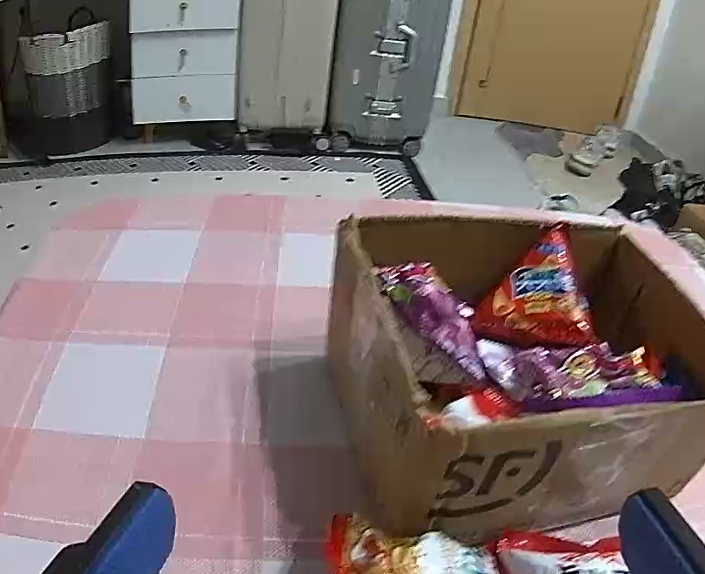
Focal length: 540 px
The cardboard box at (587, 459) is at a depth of 21.7 cm.
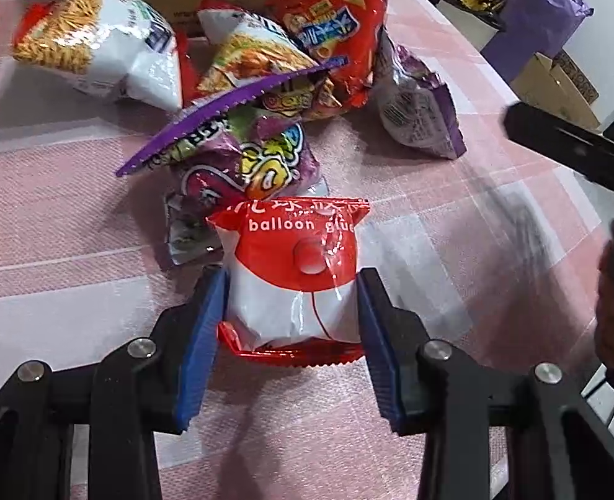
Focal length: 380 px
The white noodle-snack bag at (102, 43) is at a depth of 13.0 cm.
